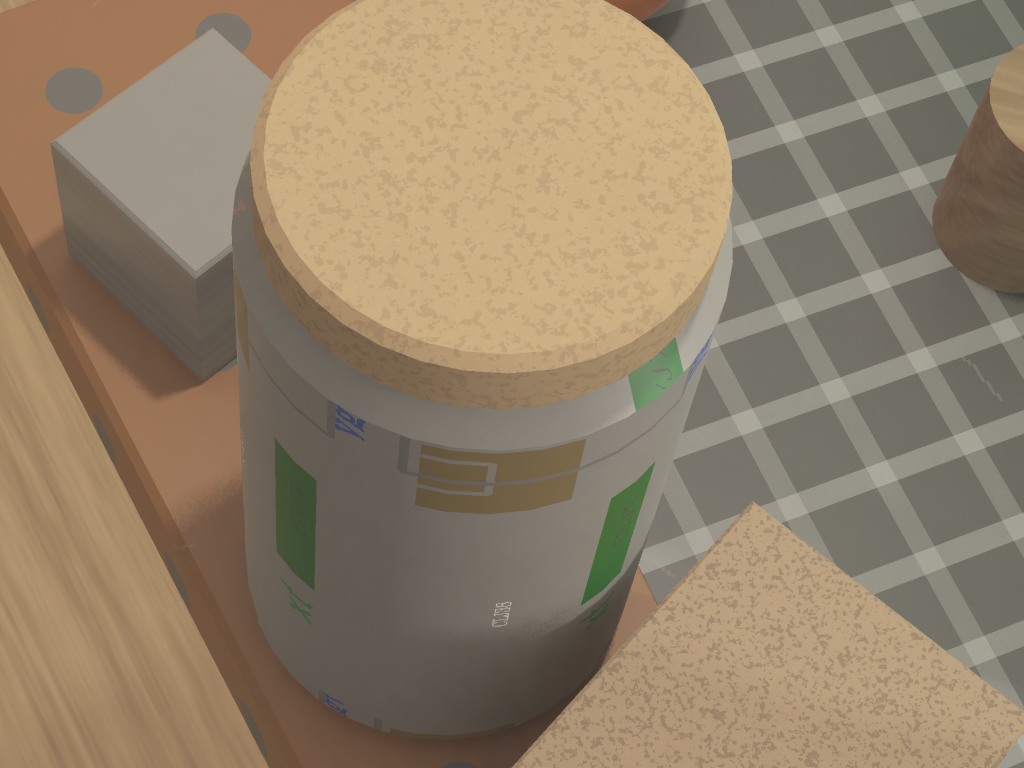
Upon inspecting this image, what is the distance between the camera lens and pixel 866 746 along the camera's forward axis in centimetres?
39.5

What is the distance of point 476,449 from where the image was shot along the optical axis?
33.3cm

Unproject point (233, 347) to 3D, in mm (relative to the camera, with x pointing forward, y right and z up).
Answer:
(482, -60, 8)

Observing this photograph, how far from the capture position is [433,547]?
1.193 feet

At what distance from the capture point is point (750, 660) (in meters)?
0.401

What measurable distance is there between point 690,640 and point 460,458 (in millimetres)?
86

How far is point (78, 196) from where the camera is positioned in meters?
0.466

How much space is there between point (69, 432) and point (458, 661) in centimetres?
107.5

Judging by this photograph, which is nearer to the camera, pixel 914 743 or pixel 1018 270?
pixel 914 743

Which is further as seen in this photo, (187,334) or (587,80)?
(187,334)

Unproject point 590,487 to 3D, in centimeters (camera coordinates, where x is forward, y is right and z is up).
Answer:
(35.4, 1.2, -1.6)

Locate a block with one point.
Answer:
[166, 195]

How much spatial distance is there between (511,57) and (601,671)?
11.7 cm

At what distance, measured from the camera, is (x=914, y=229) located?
1.702 ft

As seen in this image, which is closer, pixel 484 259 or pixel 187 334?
pixel 484 259

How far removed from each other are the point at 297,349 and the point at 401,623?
7.6cm

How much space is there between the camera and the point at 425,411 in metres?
0.331

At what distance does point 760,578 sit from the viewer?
410 millimetres
